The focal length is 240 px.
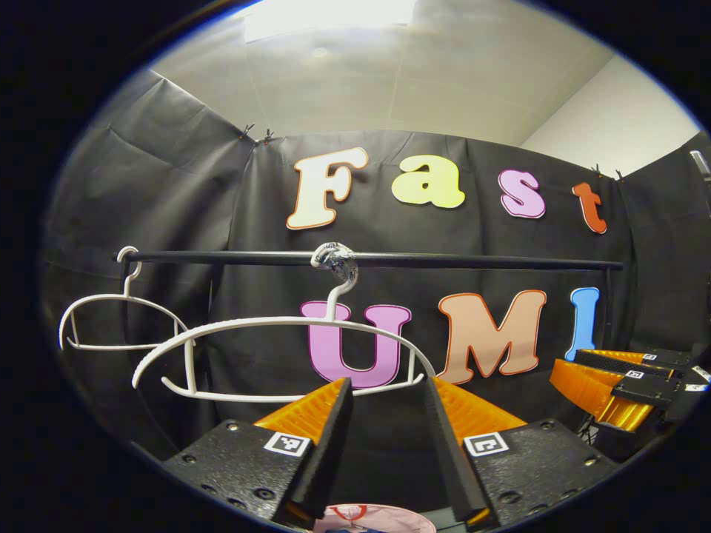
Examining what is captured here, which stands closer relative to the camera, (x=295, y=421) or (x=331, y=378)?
(x=295, y=421)

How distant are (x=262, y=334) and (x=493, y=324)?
0.679 m

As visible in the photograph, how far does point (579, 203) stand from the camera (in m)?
0.567

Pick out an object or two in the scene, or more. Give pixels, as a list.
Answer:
- black rail (436, 260)

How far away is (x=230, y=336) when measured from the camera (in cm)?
64.9

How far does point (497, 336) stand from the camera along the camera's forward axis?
0.549 metres

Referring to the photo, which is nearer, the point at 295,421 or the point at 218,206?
the point at 295,421

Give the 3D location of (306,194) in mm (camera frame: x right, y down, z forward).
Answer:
(-142, -227, 624)

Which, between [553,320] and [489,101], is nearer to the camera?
[553,320]

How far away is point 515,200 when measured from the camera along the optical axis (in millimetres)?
571

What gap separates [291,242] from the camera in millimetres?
615

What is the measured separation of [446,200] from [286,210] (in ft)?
1.439

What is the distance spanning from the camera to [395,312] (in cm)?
61.5

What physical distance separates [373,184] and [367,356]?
0.537 m

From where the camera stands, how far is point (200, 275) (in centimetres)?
63.3

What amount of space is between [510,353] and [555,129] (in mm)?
1656

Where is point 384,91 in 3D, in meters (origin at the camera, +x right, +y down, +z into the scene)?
(0.119, -1.206, 1.051)

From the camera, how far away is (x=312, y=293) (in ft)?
2.032
